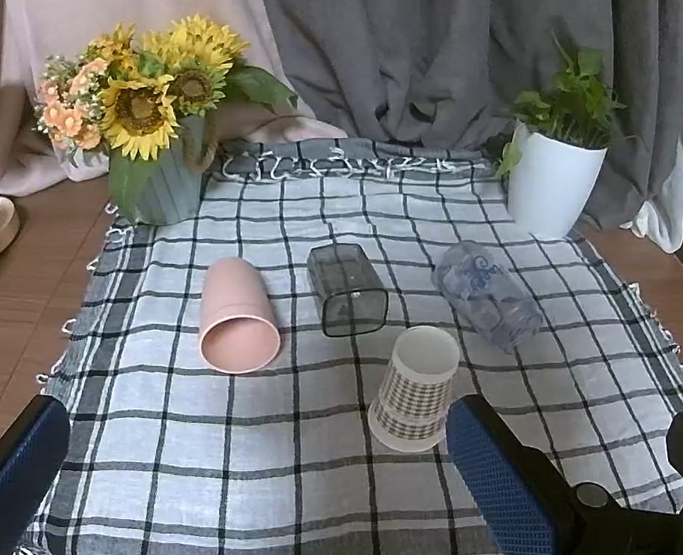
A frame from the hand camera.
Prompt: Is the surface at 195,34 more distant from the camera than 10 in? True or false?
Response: true

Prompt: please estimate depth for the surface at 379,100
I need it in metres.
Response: roughly 0.68 m

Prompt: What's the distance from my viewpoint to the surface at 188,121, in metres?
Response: roughly 0.51 m

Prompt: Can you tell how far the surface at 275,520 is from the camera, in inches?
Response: roughly 13 in

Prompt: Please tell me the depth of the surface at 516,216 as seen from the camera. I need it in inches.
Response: roughly 26 in

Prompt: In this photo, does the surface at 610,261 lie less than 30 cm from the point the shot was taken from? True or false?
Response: false

